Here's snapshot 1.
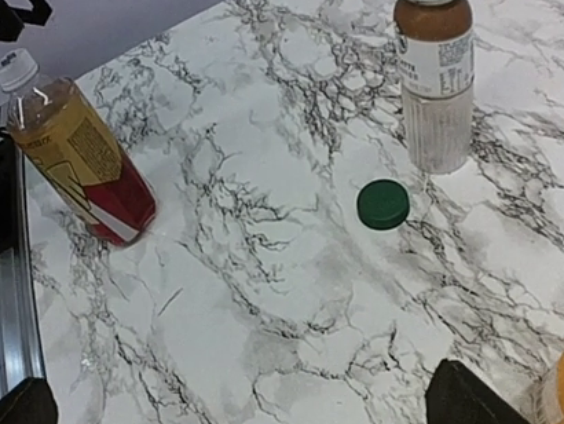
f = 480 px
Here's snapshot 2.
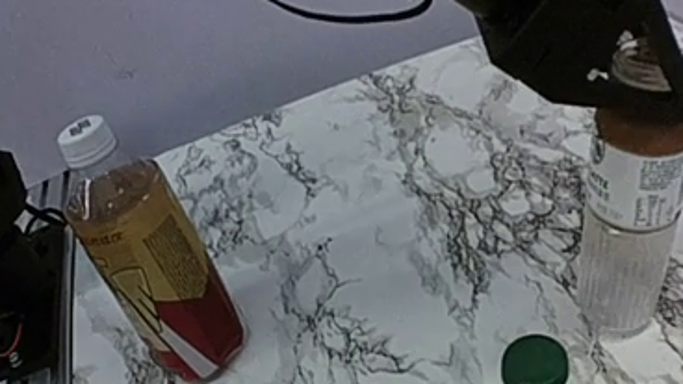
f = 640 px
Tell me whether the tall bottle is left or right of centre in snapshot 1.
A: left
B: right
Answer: A: left
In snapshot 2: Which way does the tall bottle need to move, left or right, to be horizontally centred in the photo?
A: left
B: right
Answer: B: right
